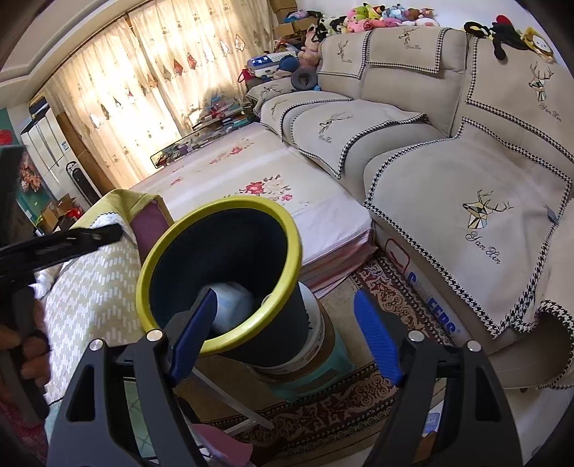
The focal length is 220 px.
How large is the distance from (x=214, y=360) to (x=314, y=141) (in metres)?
1.100

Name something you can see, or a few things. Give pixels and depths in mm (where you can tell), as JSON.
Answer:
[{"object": "beige sofa", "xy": [448, 172], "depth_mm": 500}, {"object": "bowl", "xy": [233, 298]}, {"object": "bin", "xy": [222, 212], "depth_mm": 332}, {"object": "patterned rug", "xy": [387, 287], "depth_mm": 827}]

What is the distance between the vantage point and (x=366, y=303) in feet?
0.316

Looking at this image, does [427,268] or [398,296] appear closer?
[427,268]

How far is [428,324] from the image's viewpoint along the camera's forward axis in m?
0.663

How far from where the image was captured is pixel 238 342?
175mm

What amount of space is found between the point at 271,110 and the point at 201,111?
4.373 ft

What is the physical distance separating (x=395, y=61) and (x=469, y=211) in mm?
1050

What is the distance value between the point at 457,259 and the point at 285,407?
0.722 metres

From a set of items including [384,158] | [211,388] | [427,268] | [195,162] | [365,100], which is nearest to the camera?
[211,388]

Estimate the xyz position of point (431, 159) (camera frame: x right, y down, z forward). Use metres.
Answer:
(0.457, -0.237, 0.553)

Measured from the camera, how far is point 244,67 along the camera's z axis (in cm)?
207.1

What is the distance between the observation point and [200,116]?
2310 millimetres

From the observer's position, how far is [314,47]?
1504 mm

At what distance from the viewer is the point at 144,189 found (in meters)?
1.916

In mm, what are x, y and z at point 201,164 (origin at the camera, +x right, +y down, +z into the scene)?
(-735, -617, 1772)

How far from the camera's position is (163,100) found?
2031mm

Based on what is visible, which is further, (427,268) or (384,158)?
(384,158)
